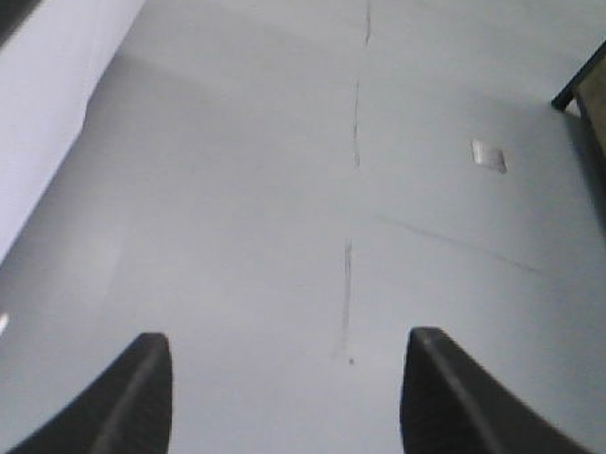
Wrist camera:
- pixel (468, 97)-pixel (295, 147) closer to camera: Pixel (295, 147)
- pixel (227, 420) / pixel (468, 97) distance: 1.56 meters
- pixel (227, 420) or pixel (445, 73) in front: Pixel (227, 420)
- measured depth of pixel (384, 425): 1.33 meters
- closer: pixel (248, 169) or pixel (152, 253): Pixel (152, 253)
- real distance pixel (384, 425) to pixel (445, 73): 1.46 meters
